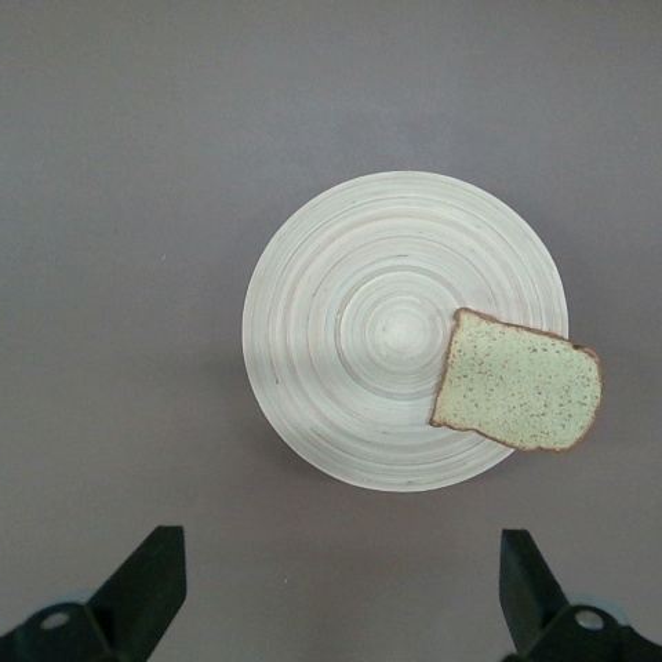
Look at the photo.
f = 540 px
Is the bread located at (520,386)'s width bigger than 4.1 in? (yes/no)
Yes
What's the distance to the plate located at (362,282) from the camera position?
0.511 m
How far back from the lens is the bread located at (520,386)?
0.484 m
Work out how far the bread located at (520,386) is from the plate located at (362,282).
0.176 m
